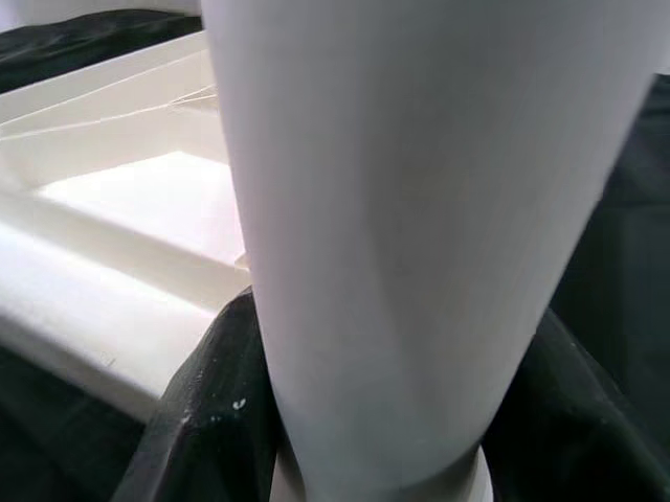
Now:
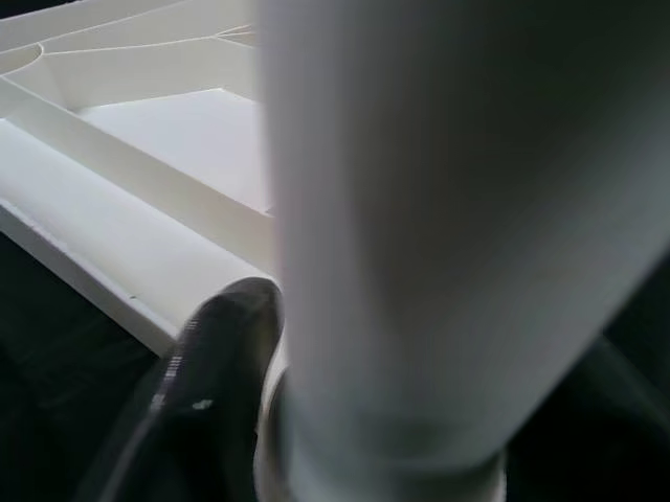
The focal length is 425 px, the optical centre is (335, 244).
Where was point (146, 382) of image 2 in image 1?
on the gripper
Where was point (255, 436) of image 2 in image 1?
on the gripper
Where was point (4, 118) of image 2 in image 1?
out of view
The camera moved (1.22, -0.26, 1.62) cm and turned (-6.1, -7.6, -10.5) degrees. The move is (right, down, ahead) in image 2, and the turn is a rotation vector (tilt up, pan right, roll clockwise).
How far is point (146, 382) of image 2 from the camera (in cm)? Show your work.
Match in image 1: it moves with the camera, so can't triangulate
Estimated depth ≈ 6.2 cm
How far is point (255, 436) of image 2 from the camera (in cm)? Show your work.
Match in image 1: it moves with the camera, so can't triangulate
Estimated depth ≈ 6.3 cm
